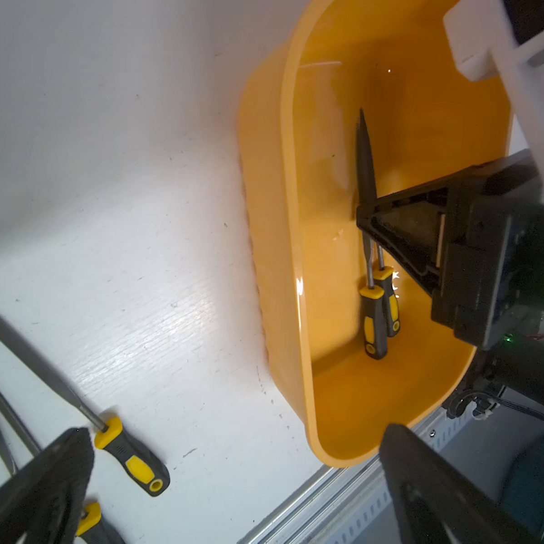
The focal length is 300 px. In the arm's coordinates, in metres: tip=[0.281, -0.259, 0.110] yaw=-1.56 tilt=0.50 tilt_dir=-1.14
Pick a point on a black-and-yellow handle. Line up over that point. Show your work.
Black-and-yellow handle: at (148, 471)
Going straight down, the gripper lands at: (163, 315)
Gap right in the image: about -0.019 m
Gap up in the image: about -0.089 m
Image right, in the arm's axes = (cos(yaw), sin(yaw)) = (cos(-1.56), sin(-1.56)) = (0.011, -1.000)
Image up, in the arm's axes = (-sin(yaw), cos(yaw)) = (1.000, 0.011)
Move = gap right * image right + gap up * image up = -0.019 * (0.011, -1.000) + (-0.089) * (1.000, 0.011) = (-0.089, 0.018) m
Target = tip + move = (0.281, -0.259) + (-0.089, 0.018) = (0.192, -0.241) m
Distance to move = sqrt((-0.089)^2 + 0.018^2) = 0.091 m
Lined up before moving (within 0.02 m)? 0.091 >= 0.02, so no
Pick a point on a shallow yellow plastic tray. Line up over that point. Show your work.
Shallow yellow plastic tray: at (366, 53)
Going straight down, the gripper lands at: (163, 315)
Gap right in the image: about 0.138 m
Gap up in the image: about 0.146 m
Image right, in the arm's axes = (cos(yaw), sin(yaw)) = (cos(-1.56), sin(-1.56)) = (0.011, -1.000)
Image up, in the arm's axes = (-sin(yaw), cos(yaw)) = (1.000, 0.011)
Move = gap right * image right + gap up * image up = 0.138 * (0.011, -1.000) + 0.146 * (1.000, 0.011) = (0.148, -0.136) m
Target = tip + move = (0.281, -0.259) + (0.148, -0.136) = (0.429, -0.395) m
Distance to move = sqrt(0.148^2 + (-0.136)^2) = 0.201 m
Lined up before moving (within 0.02 m)? 0.201 >= 0.02, so no
